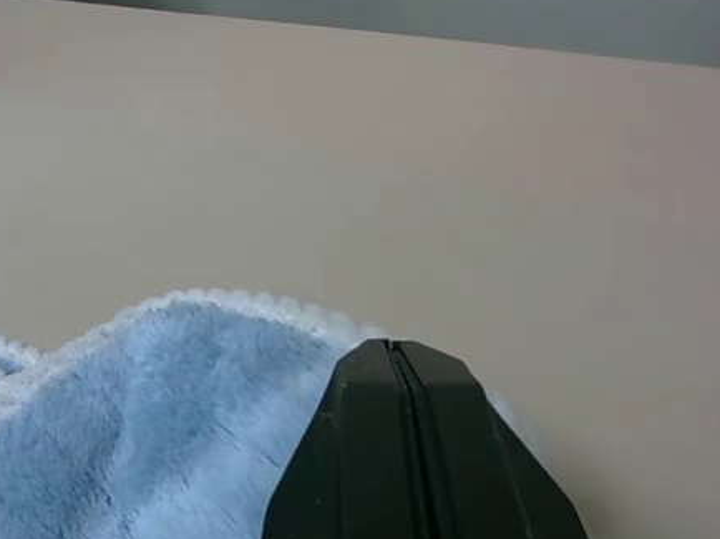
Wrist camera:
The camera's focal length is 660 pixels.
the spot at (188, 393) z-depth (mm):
106
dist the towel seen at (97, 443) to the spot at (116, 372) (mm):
12
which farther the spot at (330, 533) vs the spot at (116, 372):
spot at (116, 372)
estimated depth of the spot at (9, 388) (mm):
112
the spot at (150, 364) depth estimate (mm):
107
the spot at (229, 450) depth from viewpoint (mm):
101
